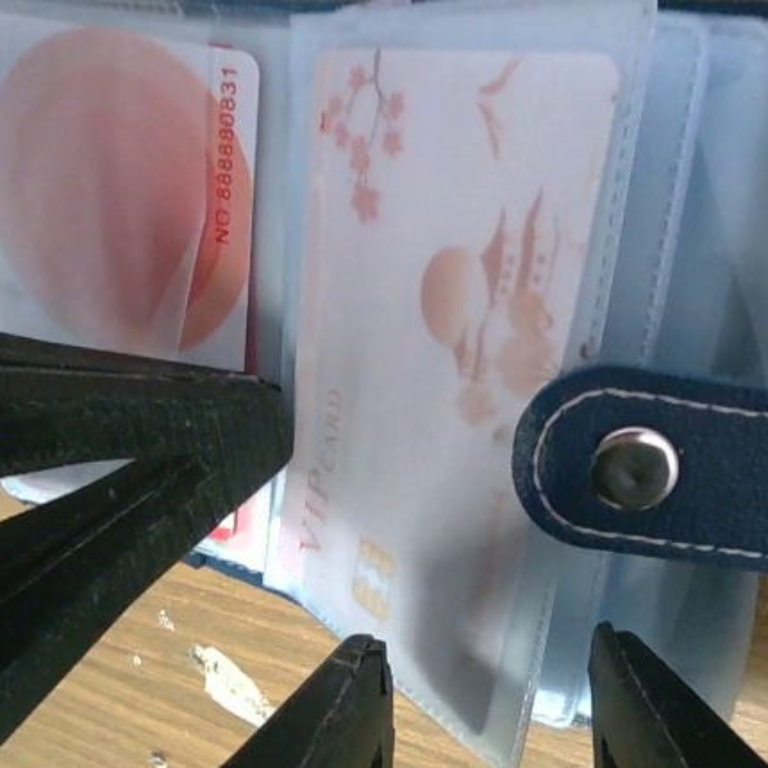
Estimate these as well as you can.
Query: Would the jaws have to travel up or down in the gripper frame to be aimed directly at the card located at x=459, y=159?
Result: up
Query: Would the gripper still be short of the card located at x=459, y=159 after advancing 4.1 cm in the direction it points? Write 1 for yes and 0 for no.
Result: 0
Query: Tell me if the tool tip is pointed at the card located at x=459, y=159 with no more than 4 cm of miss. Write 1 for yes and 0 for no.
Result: 0
